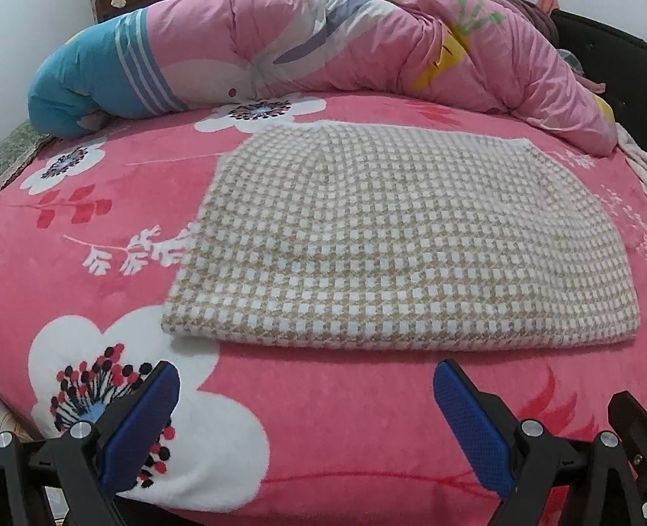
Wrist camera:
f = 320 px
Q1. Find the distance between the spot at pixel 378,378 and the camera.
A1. 8.0 in

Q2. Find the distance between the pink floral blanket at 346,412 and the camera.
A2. 7.4 in

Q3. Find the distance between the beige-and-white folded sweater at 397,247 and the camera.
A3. 9.6 in

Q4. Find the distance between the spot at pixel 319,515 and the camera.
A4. 5.8 in

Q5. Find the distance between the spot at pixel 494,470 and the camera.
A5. 2.5 in

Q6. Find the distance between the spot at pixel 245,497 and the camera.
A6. 6.1 in

